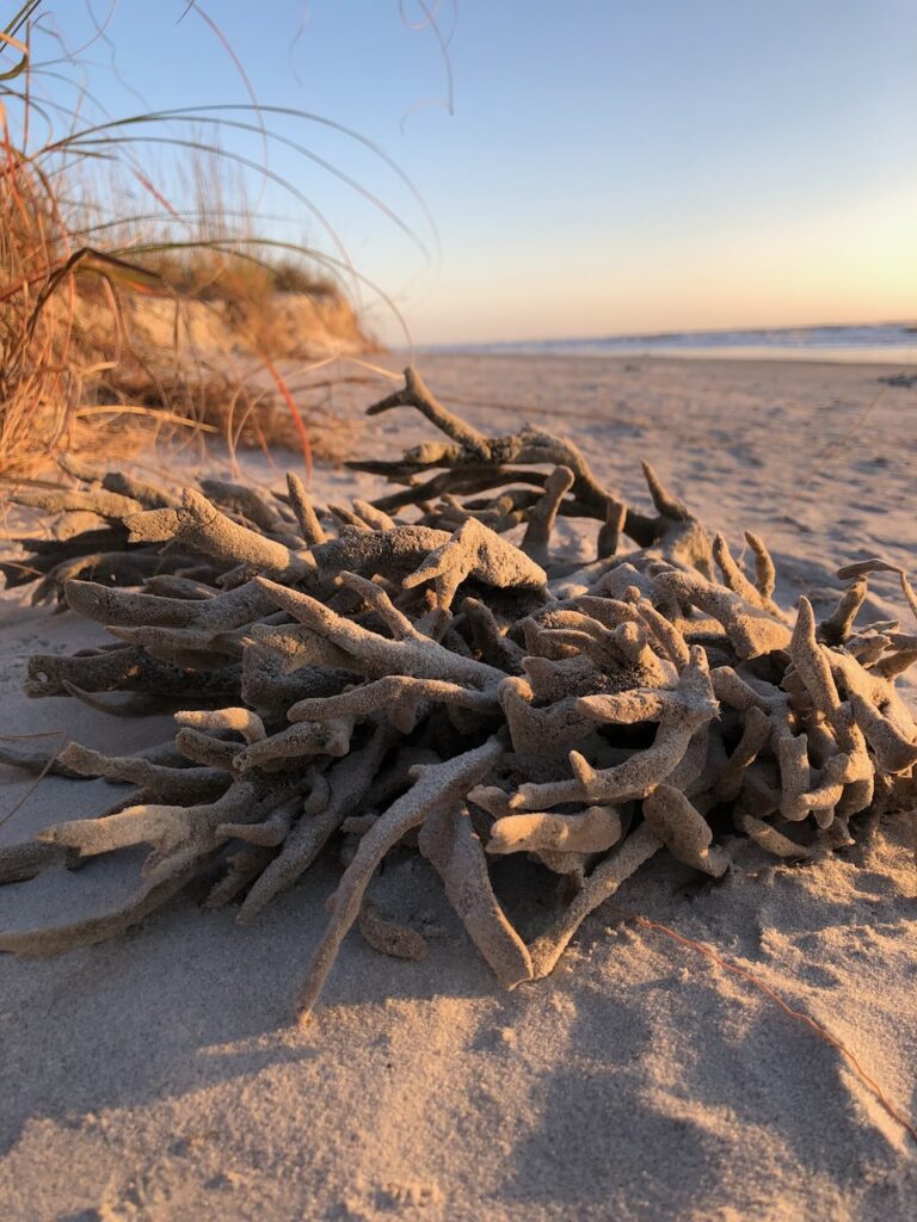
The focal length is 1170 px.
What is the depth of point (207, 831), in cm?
84.7
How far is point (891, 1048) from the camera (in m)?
0.753
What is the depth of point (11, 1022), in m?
0.778
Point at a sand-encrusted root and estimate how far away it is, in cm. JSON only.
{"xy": [386, 838], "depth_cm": 79.2}
